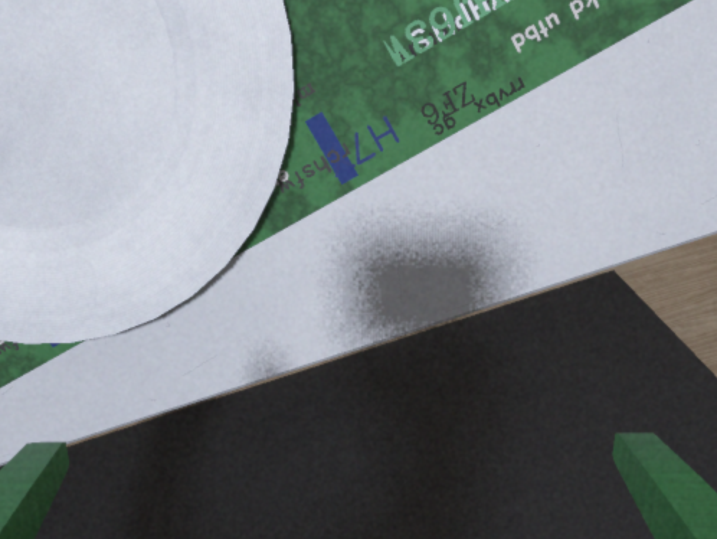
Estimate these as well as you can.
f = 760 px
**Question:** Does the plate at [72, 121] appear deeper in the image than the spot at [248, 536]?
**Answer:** Nope.

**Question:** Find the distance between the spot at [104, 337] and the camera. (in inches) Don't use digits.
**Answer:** Thirteen inches.

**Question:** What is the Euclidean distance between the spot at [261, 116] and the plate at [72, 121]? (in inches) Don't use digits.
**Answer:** Three inches.

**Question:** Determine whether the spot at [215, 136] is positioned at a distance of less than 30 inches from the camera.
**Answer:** Yep.

